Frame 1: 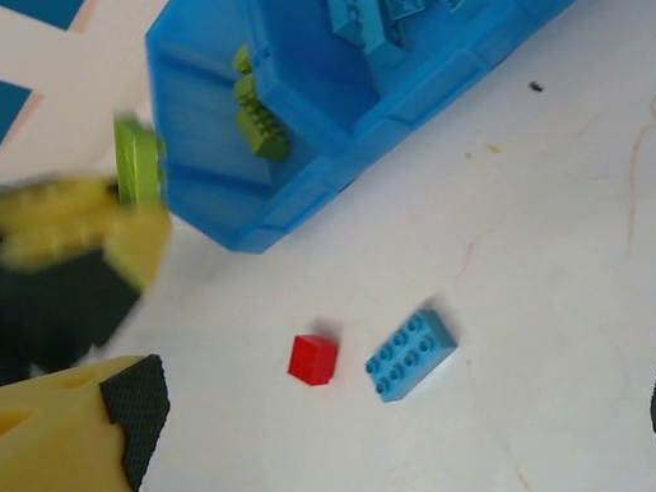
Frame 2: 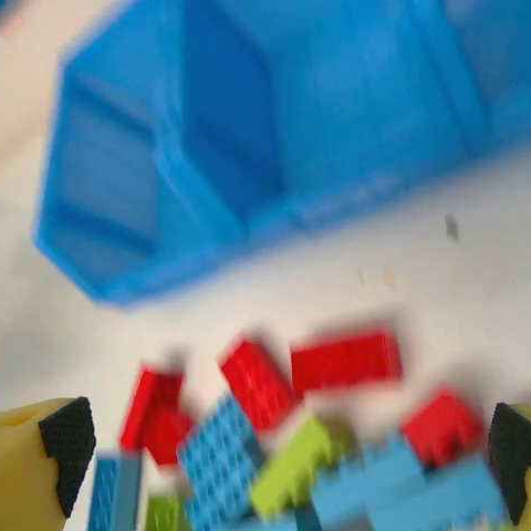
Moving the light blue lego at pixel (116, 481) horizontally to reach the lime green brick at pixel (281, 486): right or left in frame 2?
right

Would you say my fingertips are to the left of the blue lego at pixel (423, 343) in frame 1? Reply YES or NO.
YES

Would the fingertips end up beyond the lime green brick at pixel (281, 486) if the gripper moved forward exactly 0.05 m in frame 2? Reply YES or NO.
NO

